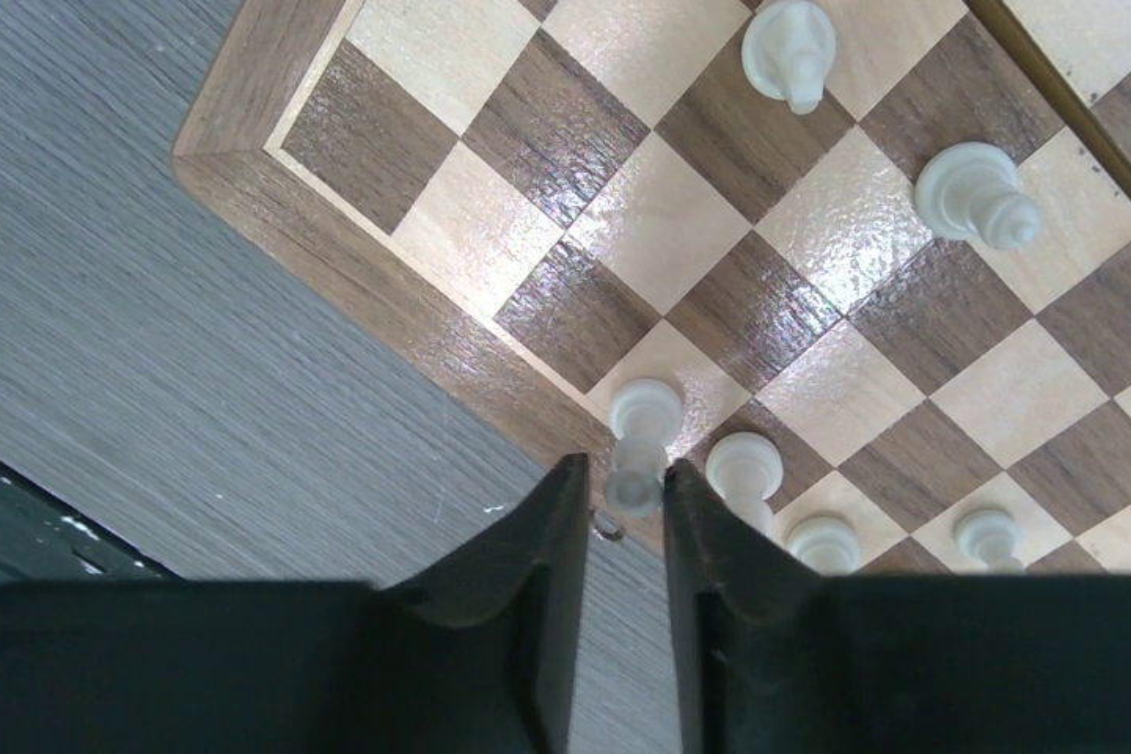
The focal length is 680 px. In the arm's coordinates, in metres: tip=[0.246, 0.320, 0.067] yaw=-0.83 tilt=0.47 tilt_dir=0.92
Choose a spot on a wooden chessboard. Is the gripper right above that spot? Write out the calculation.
Wooden chessboard: pixel (517, 172)
Spot straight below the gripper: (621, 467)
Offset right in the picture: about -0.025 m
Offset up in the picture: about 0.060 m
Picture right, in the arm's axes = (cos(yaw), sin(yaw)) = (cos(-0.83), sin(-0.83)) = (0.675, -0.738)
Picture up, in the arm's axes = (-sin(yaw), cos(yaw)) = (0.738, 0.675)
Move = offset right * picture right + offset up * picture up = -0.025 * (0.675, -0.738) + 0.060 * (0.738, 0.675) = (0.027, 0.059) m
New position = tip + move = (0.246, 0.320) + (0.027, 0.059) = (0.273, 0.379) m
Distance to move = sqrt(0.027^2 + 0.059^2) = 0.065 m
Lined up (within 0.02 m)? 0.065 >= 0.02, so no
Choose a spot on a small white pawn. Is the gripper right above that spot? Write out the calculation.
Small white pawn: pixel (969, 203)
Spot straight below the gripper: (621, 467)
Offset right in the picture: about 0.067 m
Offset up in the picture: about 0.057 m
Picture right, in the arm's axes = (cos(yaw), sin(yaw)) = (cos(-0.83), sin(-0.83)) = (0.675, -0.738)
Picture up, in the arm's axes = (-sin(yaw), cos(yaw)) = (0.738, 0.675)
Move = offset right * picture right + offset up * picture up = 0.067 * (0.675, -0.738) + 0.057 * (0.738, 0.675) = (0.087, -0.011) m
New position = tip + move = (0.246, 0.320) + (0.087, -0.011) = (0.333, 0.309) m
Distance to move = sqrt(0.087^2 + (-0.011)^2) = 0.088 m
Lined up (within 0.02 m)? 0.088 >= 0.02, so no
